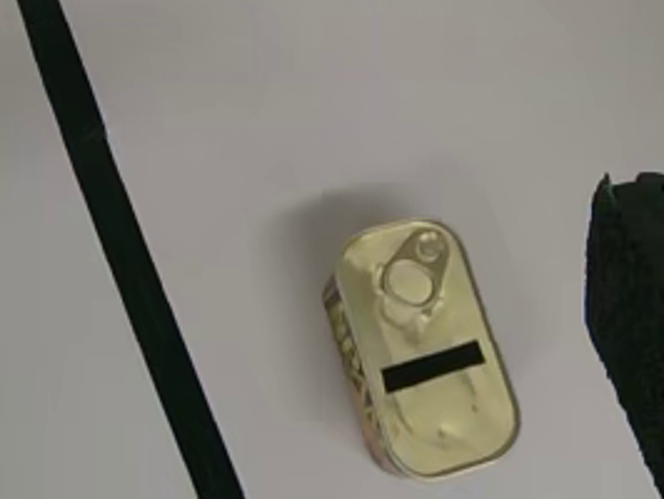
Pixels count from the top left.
Input: How far away from the viewer does the SPAM tin at [450, 410] sit?
Output: Roughly 393 millimeters from the viewpoint.
Input: Is point [592, 3] nearer the camera than point [440, 250], or is it the reverse?
Output: Point [440, 250] is in front.
Input: How far does point [158, 477] lie from the point of view of this shot?
Output: About 416 millimeters from the camera.
Input: does the camera sit more than 200 millimeters from point [378, 31]
(yes/no)
Output: Yes
Input: What distance separates point [440, 250] from the SPAM tin at [450, 410]?
Output: It comes to 64 millimeters.
Input: What's the depth of point [3, 355] in this frame?
Output: Around 417 millimeters.
Input: camera to point [36, 260] distance pls
Output: I'd say 428 millimeters.
